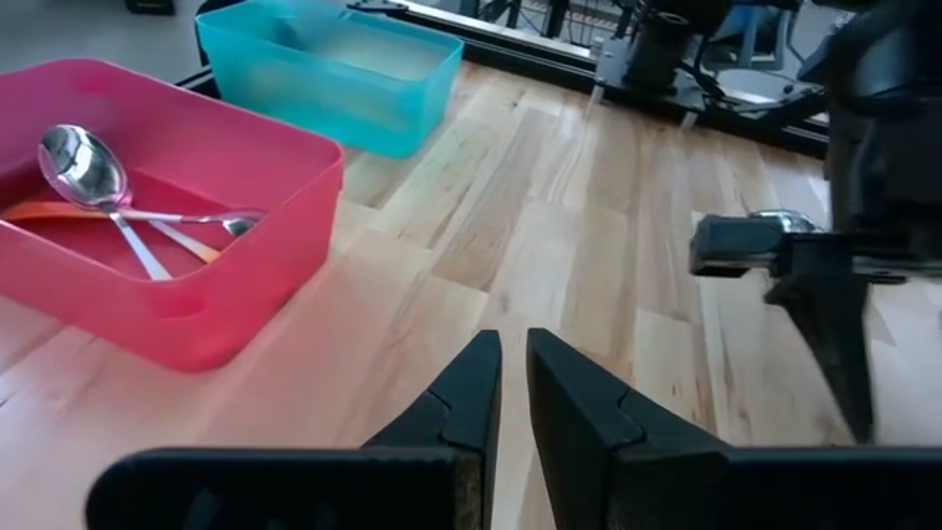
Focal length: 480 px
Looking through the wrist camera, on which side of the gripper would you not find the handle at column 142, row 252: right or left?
right

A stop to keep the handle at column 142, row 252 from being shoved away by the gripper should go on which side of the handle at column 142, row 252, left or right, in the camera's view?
left

